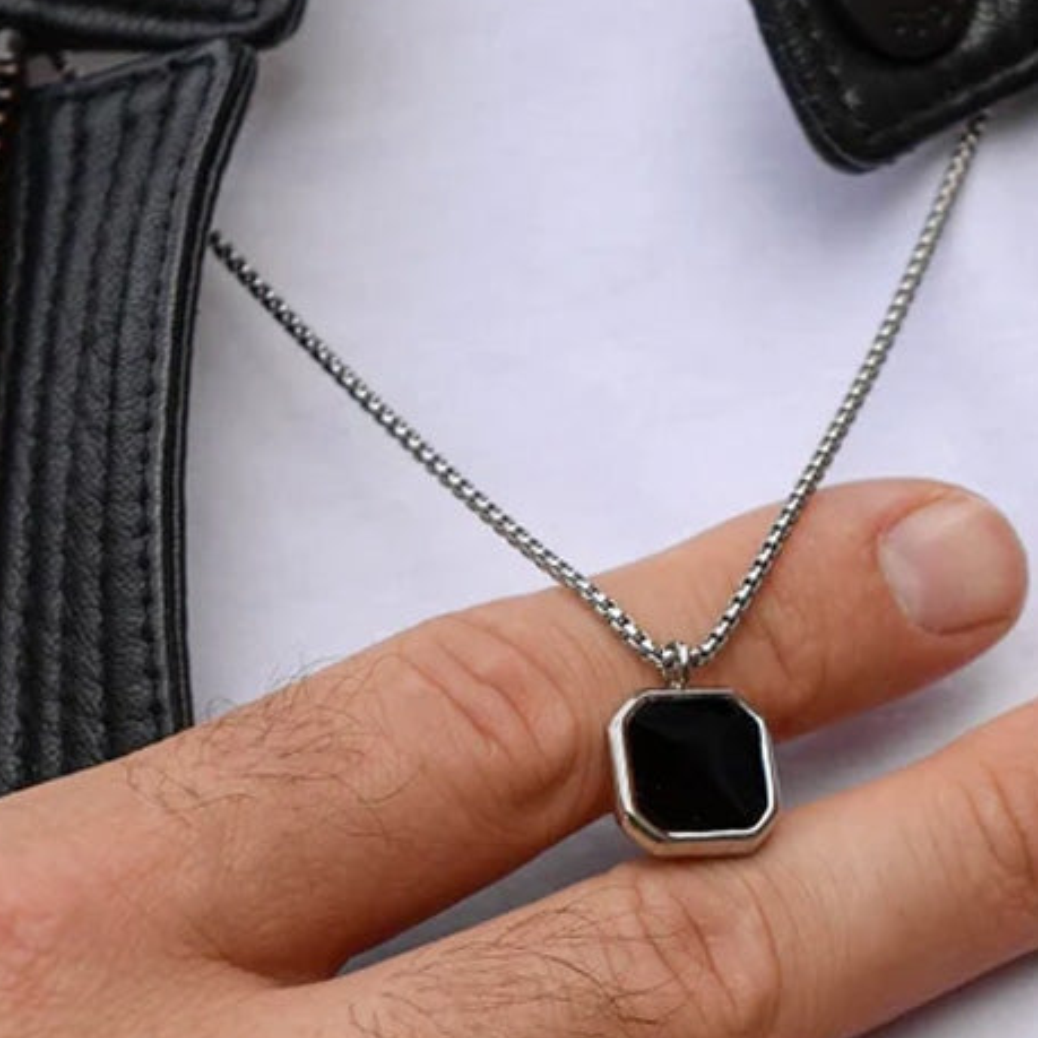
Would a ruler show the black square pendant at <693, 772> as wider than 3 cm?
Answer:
No.
